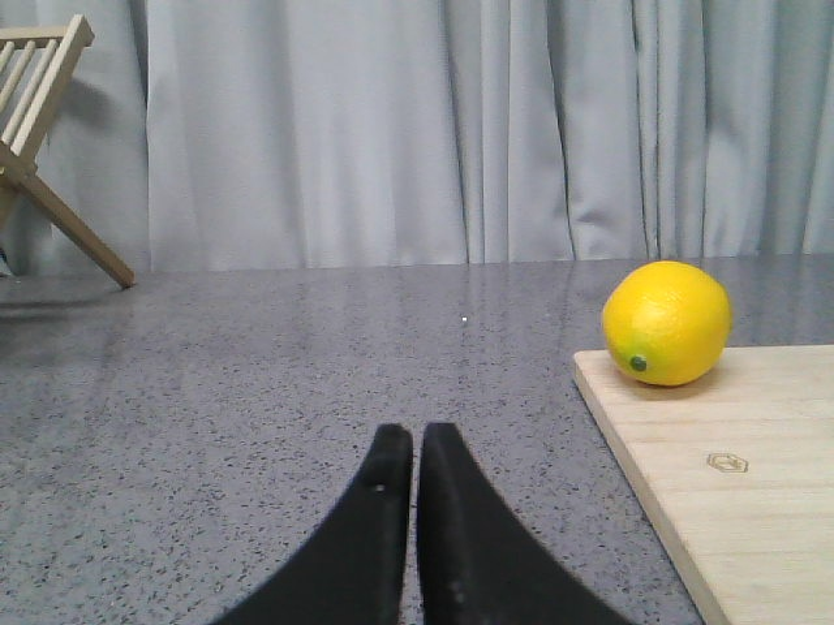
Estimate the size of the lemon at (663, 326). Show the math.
Actual span ~ 7.6 cm
Endpoints: (637, 380), (694, 266)
Span in the image = sqrt((694 - 637)**2 + (380 - 266)**2) = 127 px
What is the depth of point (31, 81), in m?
0.59
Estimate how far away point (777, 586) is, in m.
0.22
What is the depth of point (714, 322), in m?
0.35
